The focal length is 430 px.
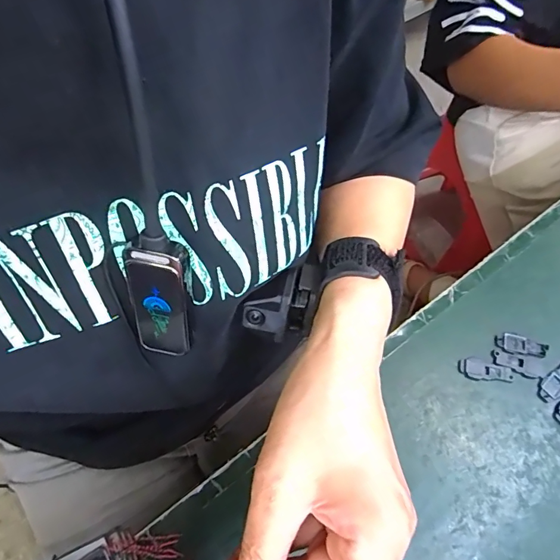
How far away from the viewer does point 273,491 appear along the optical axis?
0.171 metres

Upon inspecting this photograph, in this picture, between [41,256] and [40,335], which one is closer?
[41,256]

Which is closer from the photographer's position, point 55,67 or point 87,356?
point 55,67

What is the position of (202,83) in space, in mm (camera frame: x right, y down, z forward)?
(-30, -76, 172)

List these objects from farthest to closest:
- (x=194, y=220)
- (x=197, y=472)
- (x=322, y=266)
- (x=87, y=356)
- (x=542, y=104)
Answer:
(x=542, y=104), (x=197, y=472), (x=322, y=266), (x=87, y=356), (x=194, y=220)

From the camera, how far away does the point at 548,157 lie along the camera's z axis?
0.636m

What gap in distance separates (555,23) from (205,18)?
577 mm

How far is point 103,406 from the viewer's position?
25.3cm

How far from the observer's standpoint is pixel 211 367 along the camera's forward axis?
0.920 feet

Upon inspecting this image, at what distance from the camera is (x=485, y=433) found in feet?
0.972

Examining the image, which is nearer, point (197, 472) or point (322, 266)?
point (322, 266)

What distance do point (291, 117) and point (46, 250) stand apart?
12.4cm

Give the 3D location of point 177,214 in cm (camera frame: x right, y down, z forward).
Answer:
(-4.5, -2.9, 19.2)

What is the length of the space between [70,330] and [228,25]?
15.2 cm

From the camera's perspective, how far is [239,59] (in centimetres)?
18.0

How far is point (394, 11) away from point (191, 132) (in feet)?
0.422

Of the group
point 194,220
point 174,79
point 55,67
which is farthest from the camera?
point 194,220

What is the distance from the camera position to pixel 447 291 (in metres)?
0.345

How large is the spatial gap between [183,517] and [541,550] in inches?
9.27

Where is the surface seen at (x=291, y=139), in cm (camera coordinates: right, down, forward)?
(0.6, -6.9, 21.5)

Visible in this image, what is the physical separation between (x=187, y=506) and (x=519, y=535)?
0.221 metres

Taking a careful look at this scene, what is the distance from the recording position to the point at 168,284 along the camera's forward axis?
0.193m

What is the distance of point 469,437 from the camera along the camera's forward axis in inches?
11.59
